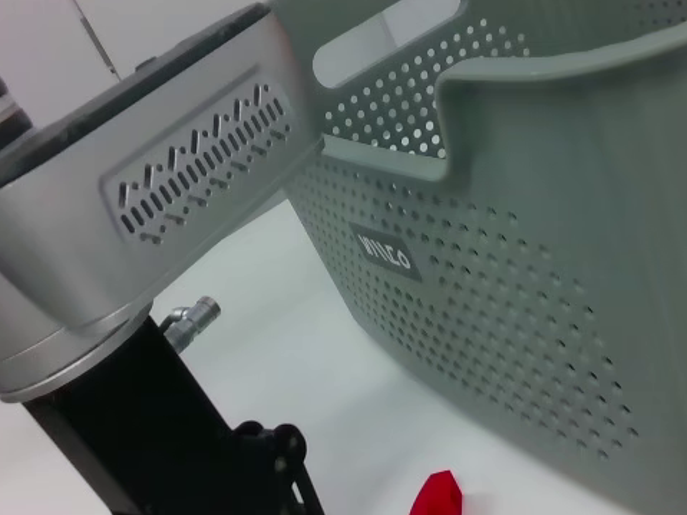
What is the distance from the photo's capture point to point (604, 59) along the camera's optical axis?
0.20 metres

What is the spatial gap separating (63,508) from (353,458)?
0.19 m

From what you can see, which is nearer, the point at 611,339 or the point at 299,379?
the point at 611,339

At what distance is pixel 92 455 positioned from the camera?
0.26 metres

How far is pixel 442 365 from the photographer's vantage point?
0.40 m

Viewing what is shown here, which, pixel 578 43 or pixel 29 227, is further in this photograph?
pixel 578 43

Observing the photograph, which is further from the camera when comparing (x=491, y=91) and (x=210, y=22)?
(x=210, y=22)

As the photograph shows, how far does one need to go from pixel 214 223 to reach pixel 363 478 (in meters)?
0.20

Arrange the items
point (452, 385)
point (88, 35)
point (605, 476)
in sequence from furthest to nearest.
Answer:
point (88, 35)
point (452, 385)
point (605, 476)

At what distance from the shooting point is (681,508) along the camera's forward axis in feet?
0.98

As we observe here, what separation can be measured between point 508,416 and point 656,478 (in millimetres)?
81

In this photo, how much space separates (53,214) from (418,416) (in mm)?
263

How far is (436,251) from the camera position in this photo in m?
0.33

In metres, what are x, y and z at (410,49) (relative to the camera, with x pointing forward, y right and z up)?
(0.554, 0.043, 0.132)

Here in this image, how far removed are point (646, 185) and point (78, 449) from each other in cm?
17.7

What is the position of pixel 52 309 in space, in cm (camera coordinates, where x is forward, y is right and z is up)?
(23.8, -7.8, -1.4)

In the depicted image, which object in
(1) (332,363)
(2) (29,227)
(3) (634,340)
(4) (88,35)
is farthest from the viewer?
(4) (88,35)

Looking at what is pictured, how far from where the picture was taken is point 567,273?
26.5 cm

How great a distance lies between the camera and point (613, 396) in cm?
28.8

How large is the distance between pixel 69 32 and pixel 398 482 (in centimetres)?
53.5

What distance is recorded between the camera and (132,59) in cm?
79.2

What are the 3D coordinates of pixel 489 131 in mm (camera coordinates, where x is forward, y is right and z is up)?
(248, 42, 36)

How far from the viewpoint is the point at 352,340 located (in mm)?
538
